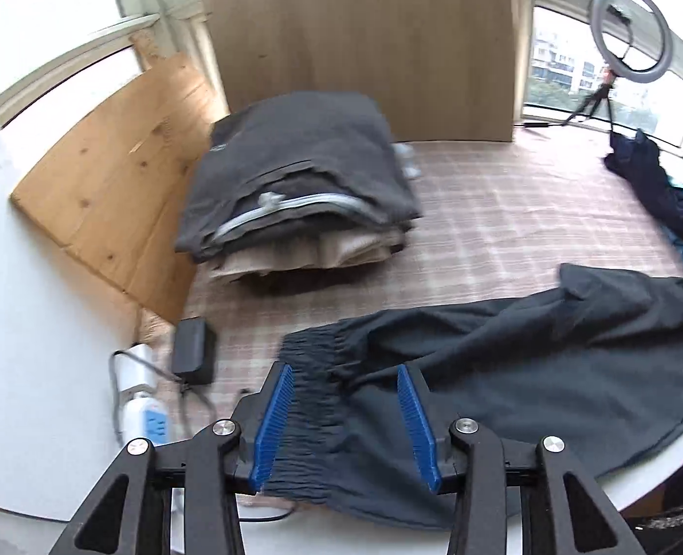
Question: Can you estimate how far the spot at (426, 342) is from the spot at (522, 399)? Report lengths in cm. Just the number.
Answer: 10.3

Question: is the spot at (512, 386) further away than 30 centimeters from cam
(yes/no)
Answer: No.

Question: how much deeper in the frame is the spot at (302, 135) than the spot at (522, 399)
Report lengths in cm. Just the number.
Answer: 7.6

Question: Estimate depth: the spot at (426, 342). Report lengths in cm. Just the number.
Answer: 25.0

Question: Which sits closer to the camera, the spot at (96, 382) or the spot at (564, 92), in this frame?
Answer: spot at (96, 382)

Question: Say the depth of the spot at (219, 327). Report lengths in cm. Just the number.
Answer: 31.7

